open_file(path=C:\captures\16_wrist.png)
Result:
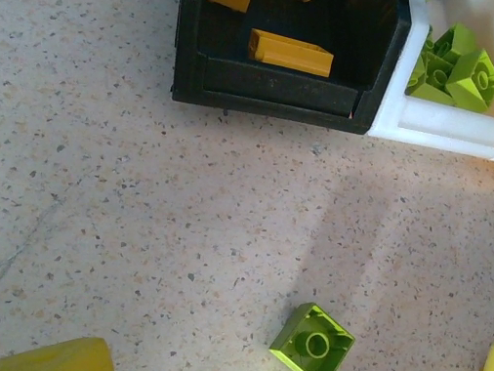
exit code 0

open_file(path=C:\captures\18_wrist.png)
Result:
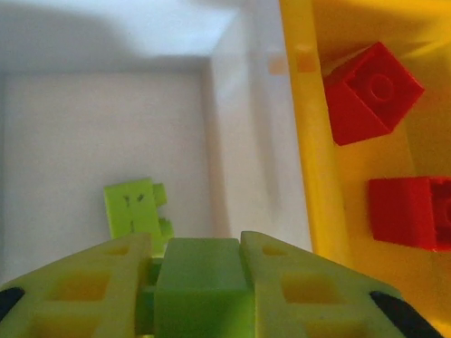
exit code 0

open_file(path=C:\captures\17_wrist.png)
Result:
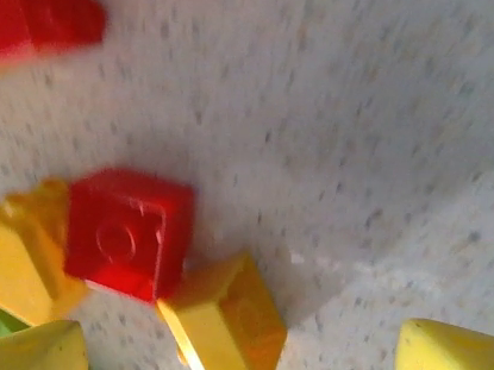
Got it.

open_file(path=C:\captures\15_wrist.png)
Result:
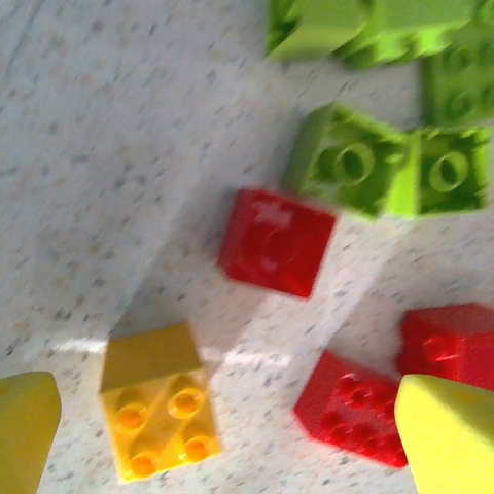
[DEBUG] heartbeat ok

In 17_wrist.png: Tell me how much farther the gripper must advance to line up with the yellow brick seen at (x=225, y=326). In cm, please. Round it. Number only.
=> 2
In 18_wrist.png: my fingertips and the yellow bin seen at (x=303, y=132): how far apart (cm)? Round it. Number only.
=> 5
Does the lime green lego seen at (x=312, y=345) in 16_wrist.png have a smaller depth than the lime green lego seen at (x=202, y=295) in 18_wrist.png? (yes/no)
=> no
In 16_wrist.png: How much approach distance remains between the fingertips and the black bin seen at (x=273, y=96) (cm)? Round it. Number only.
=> 16
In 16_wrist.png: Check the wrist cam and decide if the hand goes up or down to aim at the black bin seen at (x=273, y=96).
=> up
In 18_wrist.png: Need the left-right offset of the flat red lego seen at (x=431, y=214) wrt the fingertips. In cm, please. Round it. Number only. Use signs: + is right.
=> 10
